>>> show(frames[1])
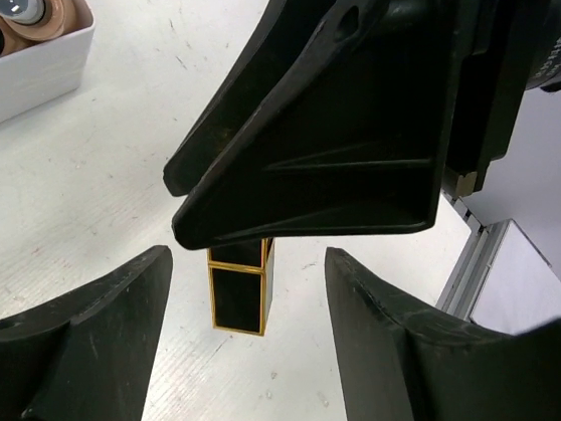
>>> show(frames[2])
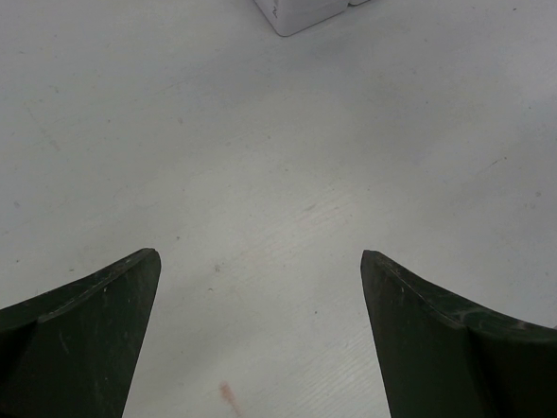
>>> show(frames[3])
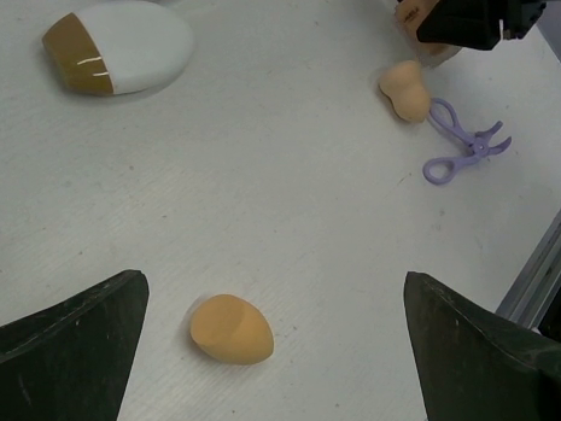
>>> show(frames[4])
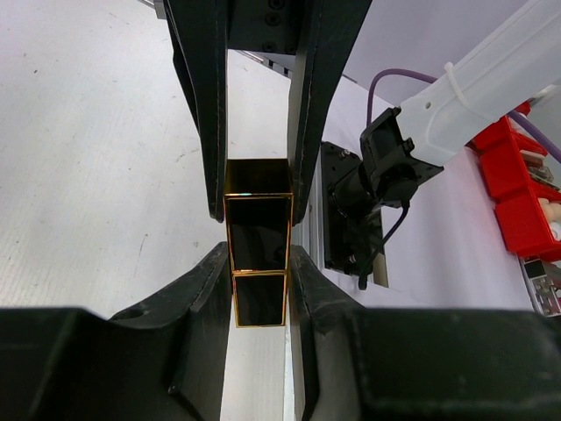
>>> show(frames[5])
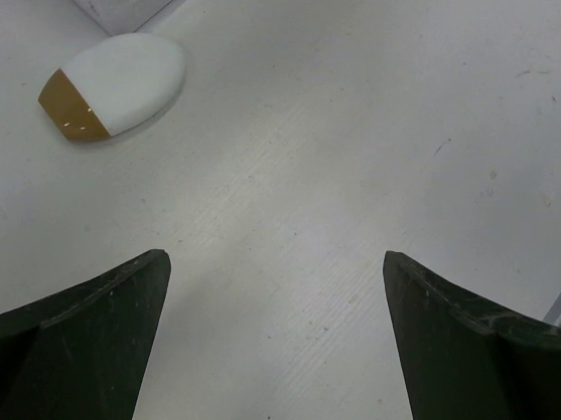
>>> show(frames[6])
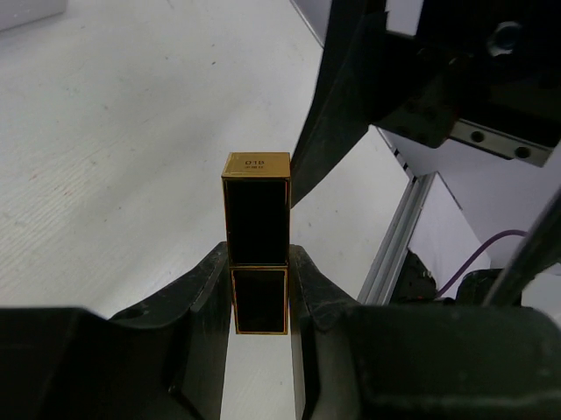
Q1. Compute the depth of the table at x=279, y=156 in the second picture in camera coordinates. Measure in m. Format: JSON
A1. {"result_m": 0.366}

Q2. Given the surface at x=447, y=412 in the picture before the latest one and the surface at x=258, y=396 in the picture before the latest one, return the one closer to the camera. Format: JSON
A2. {"result": "surface at x=447, y=412 in the picture before the latest one"}

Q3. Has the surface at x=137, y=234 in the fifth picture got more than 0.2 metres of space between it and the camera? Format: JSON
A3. {"result": true}

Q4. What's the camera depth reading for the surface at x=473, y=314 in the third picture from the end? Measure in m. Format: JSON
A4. {"result_m": 0.034}

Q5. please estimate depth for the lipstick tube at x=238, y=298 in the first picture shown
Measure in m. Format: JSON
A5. {"result_m": 0.150}

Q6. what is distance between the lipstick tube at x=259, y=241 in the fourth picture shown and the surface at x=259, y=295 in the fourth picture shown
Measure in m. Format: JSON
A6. {"result_m": 0.028}

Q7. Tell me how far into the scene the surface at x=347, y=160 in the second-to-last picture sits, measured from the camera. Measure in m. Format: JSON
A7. {"result_m": 0.308}

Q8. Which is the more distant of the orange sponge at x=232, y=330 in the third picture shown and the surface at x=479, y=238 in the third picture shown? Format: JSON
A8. {"result": "surface at x=479, y=238 in the third picture shown"}

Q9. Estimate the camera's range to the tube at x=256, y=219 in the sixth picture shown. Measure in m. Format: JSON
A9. {"result_m": 0.118}

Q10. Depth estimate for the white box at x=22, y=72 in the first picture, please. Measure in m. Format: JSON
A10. {"result_m": 0.242}

